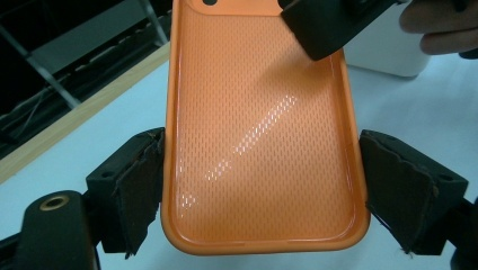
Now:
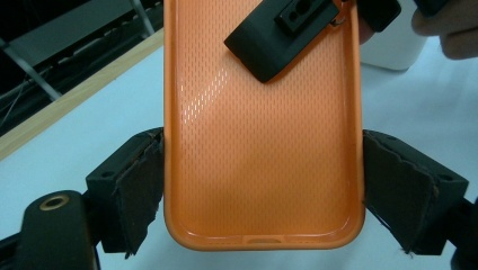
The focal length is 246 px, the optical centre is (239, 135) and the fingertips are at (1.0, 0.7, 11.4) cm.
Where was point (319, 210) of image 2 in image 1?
[323, 213]
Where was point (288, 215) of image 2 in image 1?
[291, 219]
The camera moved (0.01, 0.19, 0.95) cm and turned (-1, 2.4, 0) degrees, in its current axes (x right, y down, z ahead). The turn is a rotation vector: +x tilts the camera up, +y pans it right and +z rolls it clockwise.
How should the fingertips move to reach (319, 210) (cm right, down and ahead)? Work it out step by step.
Match in image 1: (323, 213)
Lens distortion: small
With the camera's turn undone = (323, 213) rotated by (1, -2.4, 0) degrees = (311, 207)
Shift in x = 311 − 319 = -8 px, too small to triangulate
Estimated depth ≈ 9.2 cm
Right of the camera = (x − centre x) × depth ÷ focal length = (319 − 239) × 9.2 ÷ 246 = 3.0 cm
Down from the camera = (y − centre y) × depth ÷ focal length = (210 − 135) × 9.2 ÷ 246 = 2.8 cm
From the fingertips = (right, down, depth) − fingertips = (3.0, 2.8, 9.2) − (1.0, 0.7, 11.4) = (2.0, 2.1, -2.2) cm
Would closing now pinch that exact spot? maybe
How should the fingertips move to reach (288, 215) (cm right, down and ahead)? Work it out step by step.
Match in image 1: (291, 219)
Lens distortion: small
With the camera's turn undone = (291, 219) rotated by (1, -2.4, 0) degrees = (280, 214)
Shift in x = 280 − 288 = -8 px, too small to triangulate
Estimated depth ≈ 9.1 cm
Right of the camera = (x − centre x) × depth ÷ focal length = (288 − 239) × 9.1 ÷ 246 = 1.8 cm
Down from the camera = (y − centre y) × depth ÷ focal length = (215 − 135) × 9.1 ÷ 246 = 3.0 cm
From the fingertips = (right, down, depth) − fingertips = (1.8, 3.0, 9.1) − (1.0, 0.7, 11.4) = (0.8, 2.3, -2.3) cm
Would closing now pinch that exact spot? maybe
